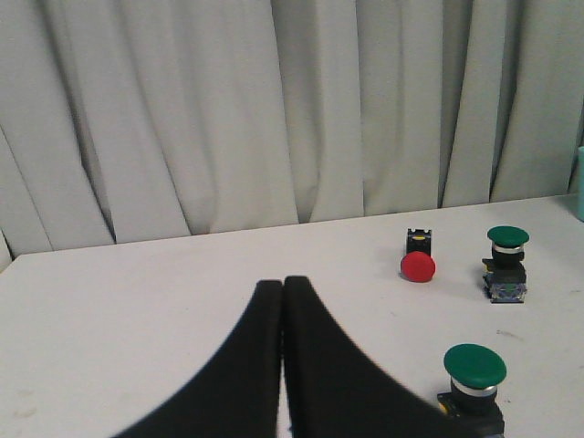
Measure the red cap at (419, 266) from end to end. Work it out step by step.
Physical span ~ 3.7 cm
Edge pixels: (401, 266), (434, 266)
Span in pixels = 434 - 401 = 33 px
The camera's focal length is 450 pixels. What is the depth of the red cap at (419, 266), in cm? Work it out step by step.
Distance = focal length * physical span / span in pixels = 450 * 3.7 / 33 = 50.5 cm
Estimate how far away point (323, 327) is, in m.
0.09
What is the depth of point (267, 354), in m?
0.08
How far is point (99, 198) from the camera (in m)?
0.64
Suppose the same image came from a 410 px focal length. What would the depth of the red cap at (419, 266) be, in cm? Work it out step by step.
Distance = focal length * physical span / span in pixels = 410 * 3.7 / 33 = 46.0 cm
